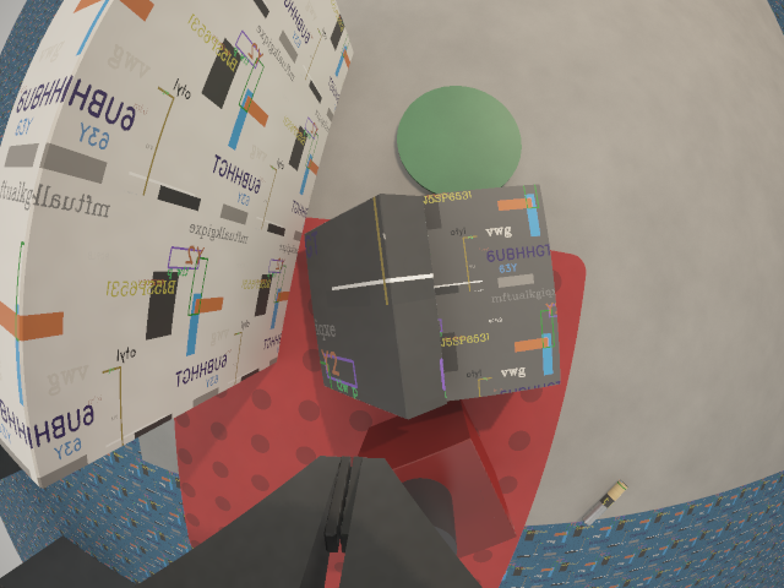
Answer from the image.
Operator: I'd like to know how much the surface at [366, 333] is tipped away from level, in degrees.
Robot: 50°
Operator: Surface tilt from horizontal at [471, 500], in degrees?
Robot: 0°
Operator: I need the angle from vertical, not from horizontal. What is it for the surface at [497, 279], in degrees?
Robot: 90°
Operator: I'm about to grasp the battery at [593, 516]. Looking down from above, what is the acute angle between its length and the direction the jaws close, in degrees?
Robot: 51°
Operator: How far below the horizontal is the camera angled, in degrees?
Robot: 84°
